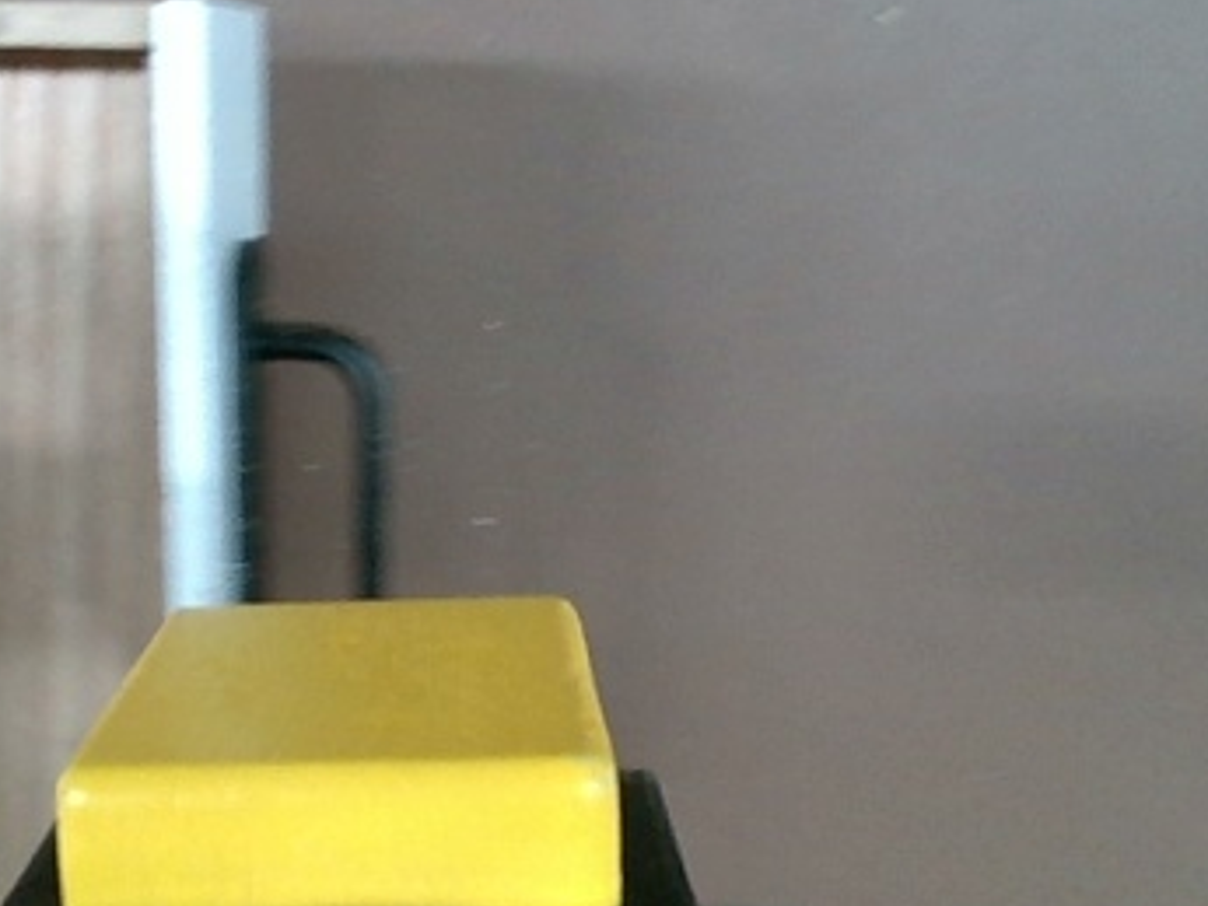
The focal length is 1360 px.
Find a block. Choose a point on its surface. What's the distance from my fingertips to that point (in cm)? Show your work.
Where the fingertips would meet: pixel (367, 834), depth ≈ 16.4 cm
Block: pixel (337, 876), depth ≈ 11.9 cm
Forward = object depth - fingertip depth = 11.9 - 16.4 = -4.5 cm
Right of the fingertips ≈ 0.0 cm
Down from the fingertips ≈ -1.3 cm
Straight-line distance = √(forward² + right² + down²) = √((-4.5)² + 0.0² + (-1.3)²) = 4.7 cm
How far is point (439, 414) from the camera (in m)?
0.469
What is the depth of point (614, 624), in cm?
48.0
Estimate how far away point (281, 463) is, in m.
0.474
